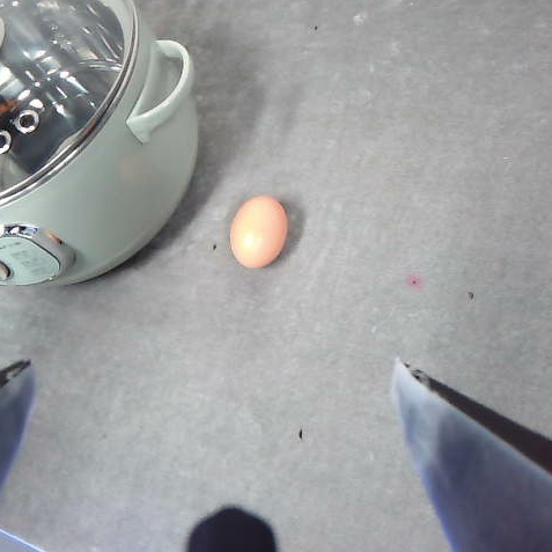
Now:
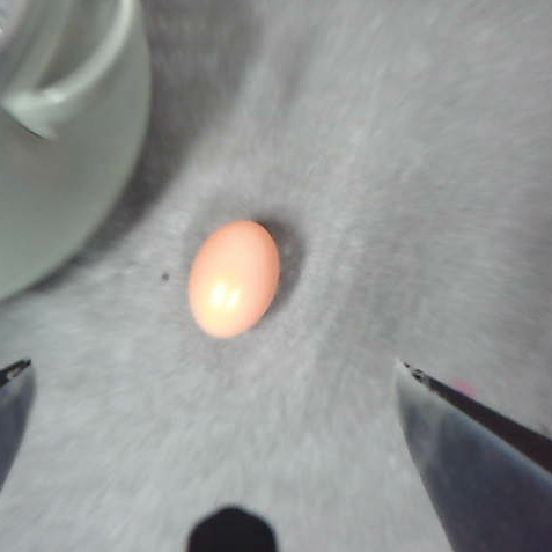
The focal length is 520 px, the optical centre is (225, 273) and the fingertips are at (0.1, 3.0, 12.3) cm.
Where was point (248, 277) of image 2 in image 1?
[267, 226]
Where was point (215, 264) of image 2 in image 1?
[245, 220]
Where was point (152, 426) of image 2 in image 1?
[215, 336]
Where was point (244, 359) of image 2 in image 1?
[271, 286]
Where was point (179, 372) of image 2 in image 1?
[229, 301]
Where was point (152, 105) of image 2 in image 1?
[198, 142]
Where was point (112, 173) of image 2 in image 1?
[180, 175]
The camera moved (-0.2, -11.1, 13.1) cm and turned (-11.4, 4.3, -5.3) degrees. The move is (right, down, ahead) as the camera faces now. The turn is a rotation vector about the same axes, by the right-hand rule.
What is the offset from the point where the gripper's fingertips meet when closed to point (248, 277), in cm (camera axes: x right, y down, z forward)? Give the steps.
In image 1: (267, 226)
Lens distortion: small
Corrected for the turn = (267, 226) rotated by (11.4, -4.3, 5.3) degrees = (238, 121)
Disparity in y = 121 - 277 = -156 px
Pixels from centre = 121 - 273 = -152 px
Depth = (focal length * move down - pixels from centre * move ahead) / disparity = (520 * (-11.1) - (-152) * 13.1) / (-156) = (-5772 - (-1991.2)) / (-156) = -3780.8 / (-156) = 24.2 cm
Right of the camera = (x - centre x) * depth / focal length = (248 - 225) * 24.2 / 520 = 1.1 cm
Down from the camera = (y - centre y) * depth / focal length = (277 - 273) * 24.2 / 520 = 0.2 cm
Offset = (right, down, depth) - fingertips = (1.1, 0.2, 24.2) - (0.1, 3.0, 12.3) = (1.0, -2.8, 11.9) cm
Would the fingertips close on that exact spot? no
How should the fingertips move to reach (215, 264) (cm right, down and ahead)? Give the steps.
In image 1: (245, 220)
Lens distortion: small
Corrected for the turn = (245, 220) rotated by (11.4, -4.3, 5.3) degrees = (216, 112)
Disparity in y = 112 - 264 = -152 px
Pixels from centre = 112 - 273 = -161 px
Depth = (focal length * move down - pixels from centre * move ahead) / disparity = (520 * (-11.1) - (-161) * 13.1) / (-152) = (-5772 - (-2109.1)) / (-152) = -3662.9 / (-152) = 24.1 cm
Right of the camera = (x - centre x) * depth / focal length = (215 - 225) * 24.1 / 520 = -0.5 cm
Down from the camera = (y - centre y) * depth / focal length = (264 - 273) * 24.1 / 520 = -0.4 cm
Offset = (right, down, depth) - fingertips = (-0.5, -0.4, 24.1) - (0.1, 3.0, 12.3) = (-0.6, -3.4, 11.8) cm
Would the fingertips close on that exact spot? no
